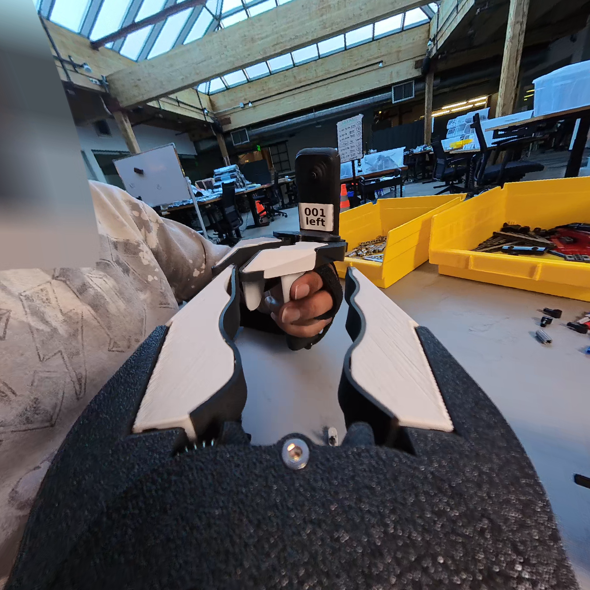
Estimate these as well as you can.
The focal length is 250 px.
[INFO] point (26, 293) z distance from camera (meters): 0.185
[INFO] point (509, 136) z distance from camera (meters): 2.859
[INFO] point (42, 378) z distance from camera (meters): 0.178
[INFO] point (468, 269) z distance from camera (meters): 0.383
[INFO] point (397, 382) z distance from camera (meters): 0.072
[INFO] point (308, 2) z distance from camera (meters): 3.854
